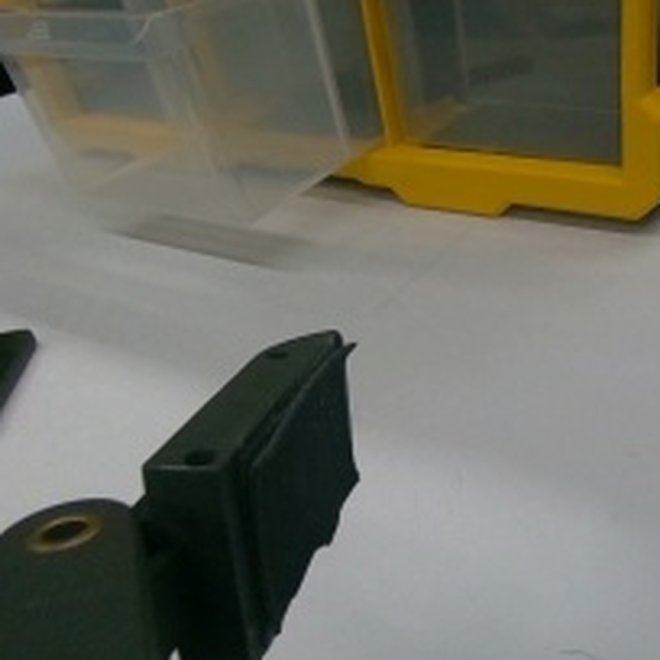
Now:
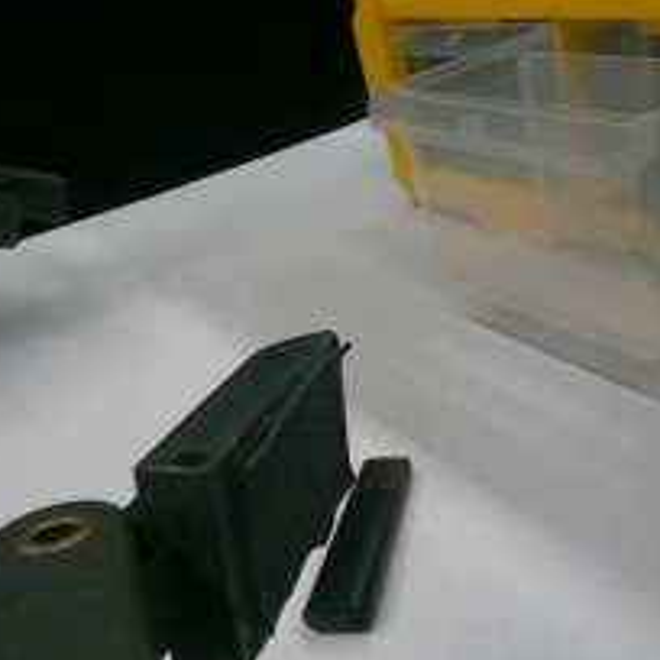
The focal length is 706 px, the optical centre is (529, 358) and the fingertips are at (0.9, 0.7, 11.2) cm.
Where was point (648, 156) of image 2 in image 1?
[175, 47]
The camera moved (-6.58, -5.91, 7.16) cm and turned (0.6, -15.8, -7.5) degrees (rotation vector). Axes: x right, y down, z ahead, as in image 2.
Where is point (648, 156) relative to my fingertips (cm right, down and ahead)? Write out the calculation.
Same point in image 1: (175, 47)
Lens distortion: small
With the camera's turn undone = (175, 47) rotated by (-0.6, 15.8, 7.5) degrees = (432, 54)
Disparity in x = 432 - 648 = -216 px
Pixels from centre = 432 - 529 = -97 px
Depth = (focal length × move right - pixels from centre × move ahead) / disparity = (706 × (-6.58) - (-97) × 7.16) / (-216) = (-4645.48 - (-694.52)) / (-216) = -3950.96 / (-216) = 18.3 cm
Right of the camera = (x - centre x) × depth / focal length = (648 - 529) × 18.3 / 706 = 3.1 cm
Down from the camera = (y - centre y) × depth / focal length = (156 - 358) × 18.3 / 706 = -5.2 cm
Offset = (right, down, depth) - fingertips = (3.1, -5.2, 18.3) - (0.9, 0.7, 11.2) = (2.2, -5.9, 7.1) cm
Between the fingers? no
